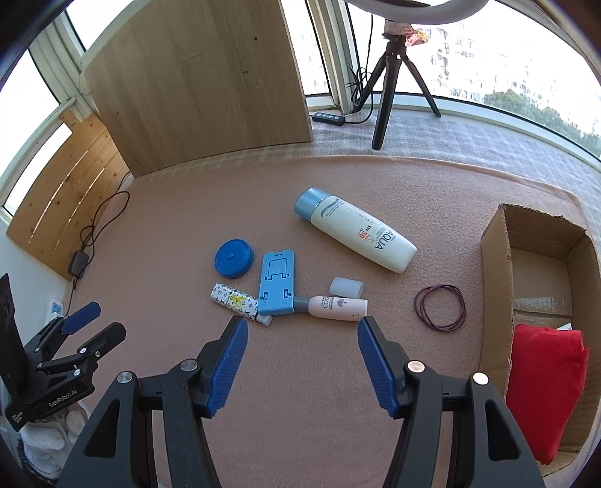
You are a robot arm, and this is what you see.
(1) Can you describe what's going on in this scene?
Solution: Several small items, including a white bottle with a blue cap, a round blue lid and a coiled dark cable, are spread on a pinkish-brown mat by some windows. A cardboard box with red fabric in it stands on the right, and a black tripod is near the glass at the back. Black gripper arms with blue pads reach in from the bottom and left edges.
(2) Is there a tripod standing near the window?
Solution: Yes, there is.
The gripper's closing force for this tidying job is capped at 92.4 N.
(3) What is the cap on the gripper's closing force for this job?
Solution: 92.4 N
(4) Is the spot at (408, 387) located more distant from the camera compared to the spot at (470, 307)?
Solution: No.
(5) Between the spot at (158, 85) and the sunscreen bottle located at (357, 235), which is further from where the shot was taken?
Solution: spot at (158, 85)
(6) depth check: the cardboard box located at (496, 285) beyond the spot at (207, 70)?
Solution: No.
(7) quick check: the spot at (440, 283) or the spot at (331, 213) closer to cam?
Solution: spot at (440, 283)
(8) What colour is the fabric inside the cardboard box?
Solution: The fabric in the box is red.
